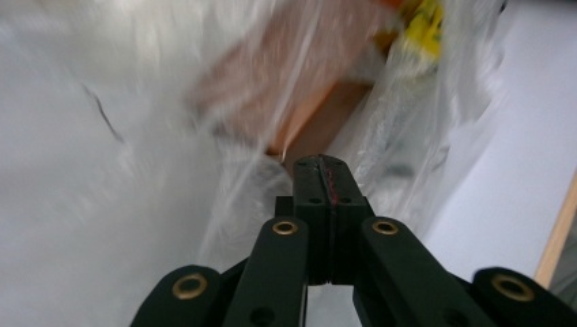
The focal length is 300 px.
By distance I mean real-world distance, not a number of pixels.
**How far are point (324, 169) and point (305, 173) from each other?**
1.0 centimeters.

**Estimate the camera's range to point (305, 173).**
10.8 centimeters.

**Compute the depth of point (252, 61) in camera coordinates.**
18.5 centimeters.

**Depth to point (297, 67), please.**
18.4 centimeters.

